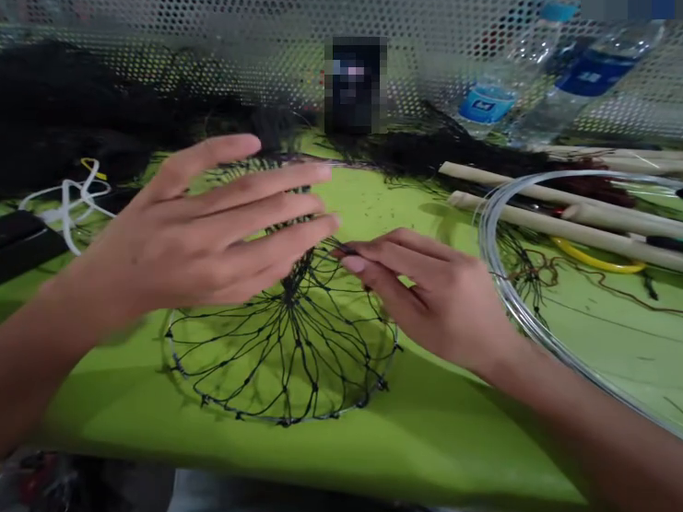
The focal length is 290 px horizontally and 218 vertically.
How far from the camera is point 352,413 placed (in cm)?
23.0

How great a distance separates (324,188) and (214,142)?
30.9cm

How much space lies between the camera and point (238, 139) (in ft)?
0.38

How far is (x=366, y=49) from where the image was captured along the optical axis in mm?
444

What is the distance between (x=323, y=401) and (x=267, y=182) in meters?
0.22

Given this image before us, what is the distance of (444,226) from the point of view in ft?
1.29

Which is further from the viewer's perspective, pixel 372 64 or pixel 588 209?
pixel 372 64

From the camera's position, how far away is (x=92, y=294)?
132mm

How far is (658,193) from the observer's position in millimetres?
522

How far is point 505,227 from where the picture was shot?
1.335 ft

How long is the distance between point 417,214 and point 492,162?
0.21 meters

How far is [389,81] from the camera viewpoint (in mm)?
468

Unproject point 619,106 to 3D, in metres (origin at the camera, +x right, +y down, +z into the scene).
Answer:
(0.597, -0.442, 0.737)

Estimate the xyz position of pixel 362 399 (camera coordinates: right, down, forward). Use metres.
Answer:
(0.012, 0.139, 0.232)

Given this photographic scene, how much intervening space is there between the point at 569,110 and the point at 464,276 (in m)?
0.50

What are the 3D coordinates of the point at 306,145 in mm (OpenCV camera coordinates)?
(-61, -247, 473)

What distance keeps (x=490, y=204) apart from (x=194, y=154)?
0.36 m

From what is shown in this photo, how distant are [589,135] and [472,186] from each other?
36.9 cm

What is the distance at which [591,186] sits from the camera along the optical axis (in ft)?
1.57
